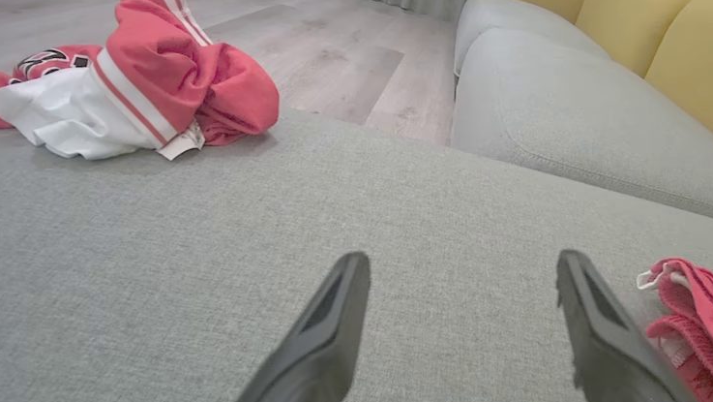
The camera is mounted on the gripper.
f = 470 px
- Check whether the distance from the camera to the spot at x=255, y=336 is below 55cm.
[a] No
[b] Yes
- b
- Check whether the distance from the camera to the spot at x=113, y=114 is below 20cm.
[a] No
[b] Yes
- a
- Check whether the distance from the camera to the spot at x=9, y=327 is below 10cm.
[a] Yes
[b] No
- b
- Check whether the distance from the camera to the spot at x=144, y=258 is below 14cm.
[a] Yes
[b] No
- b
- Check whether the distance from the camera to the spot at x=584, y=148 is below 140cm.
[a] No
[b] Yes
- b
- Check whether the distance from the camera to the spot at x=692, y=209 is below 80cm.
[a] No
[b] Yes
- b
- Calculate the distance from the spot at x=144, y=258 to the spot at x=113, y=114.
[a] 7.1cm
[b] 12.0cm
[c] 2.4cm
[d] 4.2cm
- b
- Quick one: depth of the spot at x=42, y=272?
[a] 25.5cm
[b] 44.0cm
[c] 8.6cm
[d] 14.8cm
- a
